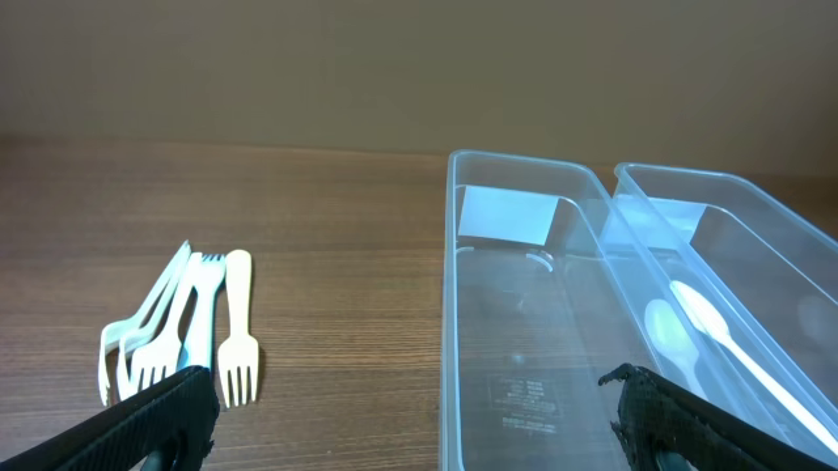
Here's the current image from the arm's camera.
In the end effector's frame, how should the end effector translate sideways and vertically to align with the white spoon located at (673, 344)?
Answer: It's 17.6 cm to the right and 12.3 cm down in the gripper's frame.
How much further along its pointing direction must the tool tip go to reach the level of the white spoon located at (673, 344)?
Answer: Something like 15.8 cm.
